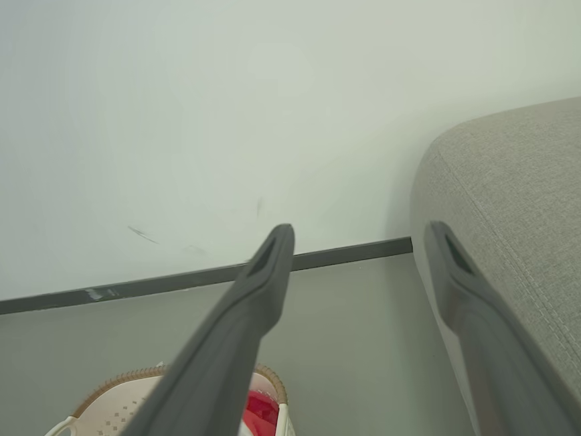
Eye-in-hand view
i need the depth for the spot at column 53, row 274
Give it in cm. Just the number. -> 81.1
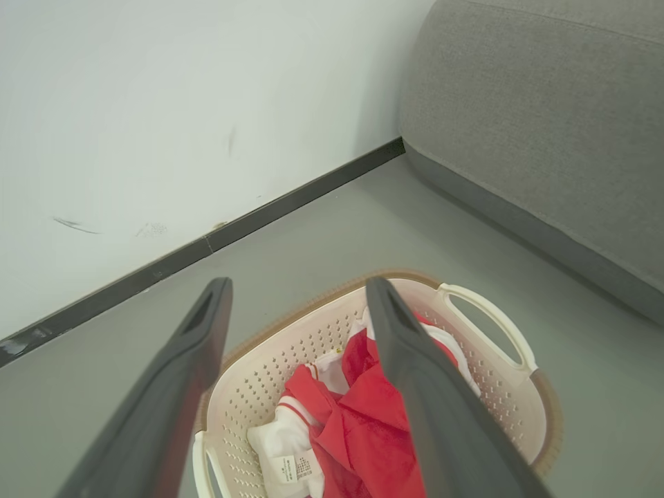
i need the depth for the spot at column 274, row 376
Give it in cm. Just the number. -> 37.7
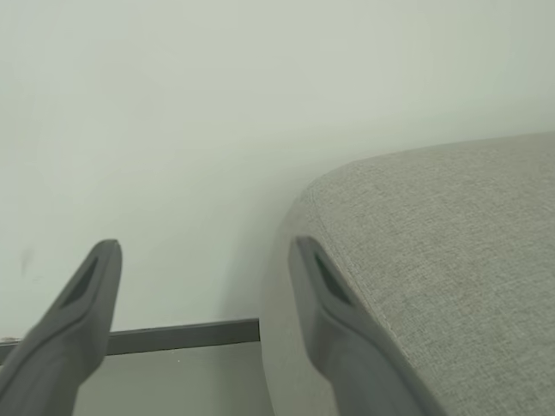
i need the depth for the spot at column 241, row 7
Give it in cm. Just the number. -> 36.8
